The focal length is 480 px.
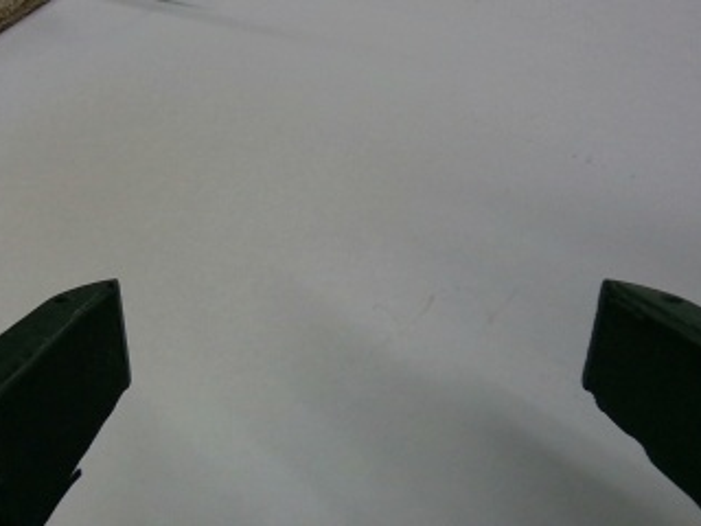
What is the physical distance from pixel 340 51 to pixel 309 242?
5.05 inches

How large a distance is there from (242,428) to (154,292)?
67 millimetres

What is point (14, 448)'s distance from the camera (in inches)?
2.24

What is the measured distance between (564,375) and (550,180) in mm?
74

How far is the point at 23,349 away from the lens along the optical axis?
6.2cm

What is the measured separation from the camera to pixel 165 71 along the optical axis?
0.274m

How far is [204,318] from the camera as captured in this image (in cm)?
16.3

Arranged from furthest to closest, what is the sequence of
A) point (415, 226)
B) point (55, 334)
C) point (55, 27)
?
point (55, 27) > point (415, 226) > point (55, 334)

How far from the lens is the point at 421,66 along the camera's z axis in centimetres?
23.0

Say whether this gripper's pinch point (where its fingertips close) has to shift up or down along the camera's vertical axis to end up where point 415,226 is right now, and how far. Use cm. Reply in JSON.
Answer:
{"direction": "up", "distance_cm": 2.1}

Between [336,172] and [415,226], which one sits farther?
[336,172]

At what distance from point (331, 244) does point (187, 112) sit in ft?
0.414

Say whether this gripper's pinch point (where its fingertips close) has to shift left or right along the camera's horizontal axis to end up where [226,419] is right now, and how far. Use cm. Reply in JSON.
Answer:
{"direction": "left", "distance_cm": 3.6}

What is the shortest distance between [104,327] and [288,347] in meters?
0.078

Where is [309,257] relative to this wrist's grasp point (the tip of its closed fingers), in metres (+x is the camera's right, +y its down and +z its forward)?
(-0.014, -0.011, 0.059)

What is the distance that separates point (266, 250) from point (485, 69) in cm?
13.2

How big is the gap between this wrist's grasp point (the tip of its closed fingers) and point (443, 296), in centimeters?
5.1

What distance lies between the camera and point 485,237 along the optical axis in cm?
16.5

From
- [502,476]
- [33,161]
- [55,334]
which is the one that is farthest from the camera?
[33,161]

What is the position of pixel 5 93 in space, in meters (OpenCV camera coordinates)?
(-0.230, -0.113, 0.296)

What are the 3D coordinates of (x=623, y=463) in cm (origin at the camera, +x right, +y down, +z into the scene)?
(6.5, 4.8, 11.9)

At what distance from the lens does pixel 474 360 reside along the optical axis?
0.140 m

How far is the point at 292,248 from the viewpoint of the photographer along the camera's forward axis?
175mm

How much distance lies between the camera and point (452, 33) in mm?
242

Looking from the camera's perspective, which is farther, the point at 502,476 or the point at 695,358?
the point at 502,476

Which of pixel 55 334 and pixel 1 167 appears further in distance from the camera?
pixel 1 167

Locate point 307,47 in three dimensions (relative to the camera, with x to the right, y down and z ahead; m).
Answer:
(-0.024, -0.118, 0.260)
